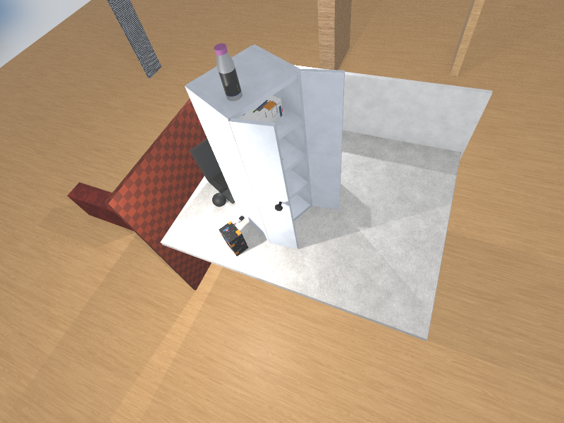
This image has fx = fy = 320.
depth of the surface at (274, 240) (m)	1.36
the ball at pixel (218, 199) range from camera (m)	1.50
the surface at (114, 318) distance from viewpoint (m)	2.06
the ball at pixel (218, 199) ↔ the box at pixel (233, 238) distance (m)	0.28
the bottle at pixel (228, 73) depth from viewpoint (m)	0.81
